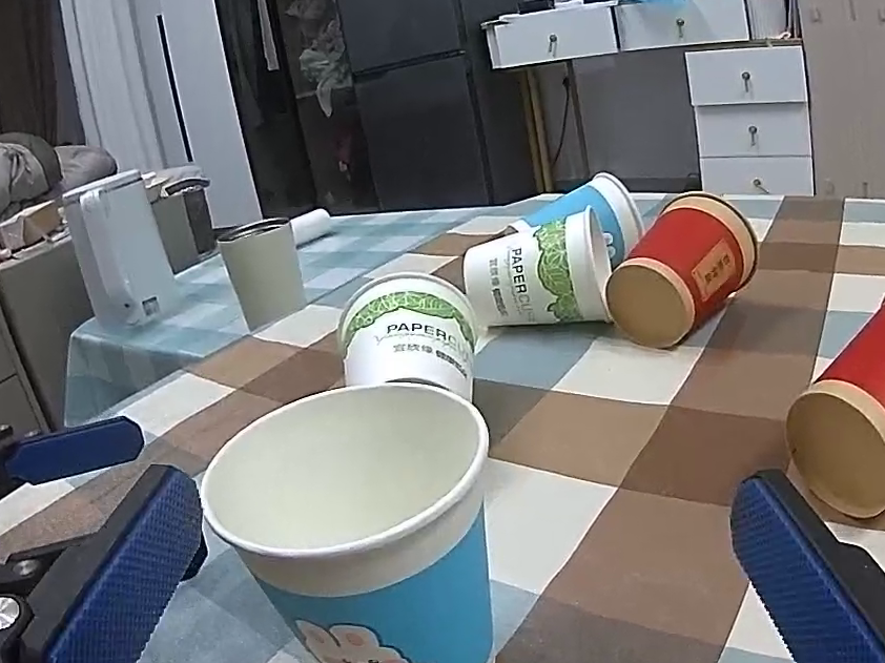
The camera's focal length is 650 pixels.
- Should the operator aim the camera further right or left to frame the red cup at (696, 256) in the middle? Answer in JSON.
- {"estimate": "right"}
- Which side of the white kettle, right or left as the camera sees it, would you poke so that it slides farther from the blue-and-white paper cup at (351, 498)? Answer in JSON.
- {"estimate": "right"}
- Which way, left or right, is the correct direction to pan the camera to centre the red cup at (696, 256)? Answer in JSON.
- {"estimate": "right"}
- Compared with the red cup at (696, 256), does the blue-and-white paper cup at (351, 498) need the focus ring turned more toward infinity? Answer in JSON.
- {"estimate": "no"}
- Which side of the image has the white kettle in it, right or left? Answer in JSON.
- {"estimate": "left"}
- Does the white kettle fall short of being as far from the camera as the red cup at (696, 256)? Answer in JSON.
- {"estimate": "no"}
